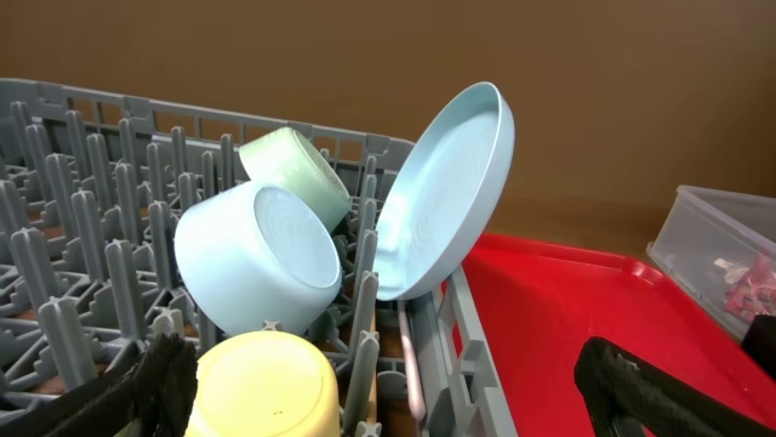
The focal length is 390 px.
Is the pale round plate @ (449, 186) inside 400 millimetres of the manipulator's finger tips? (yes/no) yes
How far is the red tray @ (561, 295) laterally from where the fingertips are? Answer in mm. No need to be exact. Tell me briefly. Roughly 188 millimetres to the right for the red tray @ (561, 295).
If the gripper moves 500 millimetres in the direction it points, is it still short of the red tray @ (561, 295), or not? (yes/no) no
